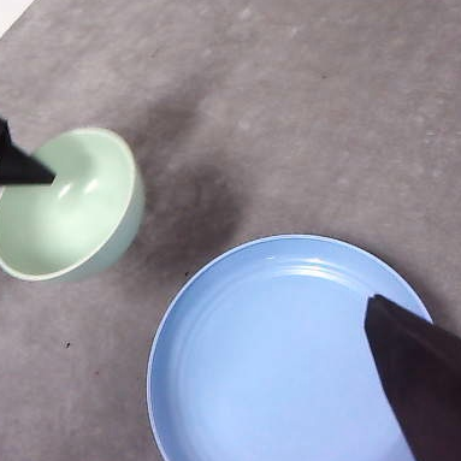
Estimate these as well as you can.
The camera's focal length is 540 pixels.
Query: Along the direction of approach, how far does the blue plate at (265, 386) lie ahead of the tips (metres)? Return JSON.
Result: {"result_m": 0.201}
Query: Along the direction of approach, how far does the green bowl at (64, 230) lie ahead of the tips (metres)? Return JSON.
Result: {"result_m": 0.321}
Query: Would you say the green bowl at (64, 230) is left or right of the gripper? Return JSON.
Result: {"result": "left"}
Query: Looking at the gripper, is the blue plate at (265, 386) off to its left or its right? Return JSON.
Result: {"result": "right"}
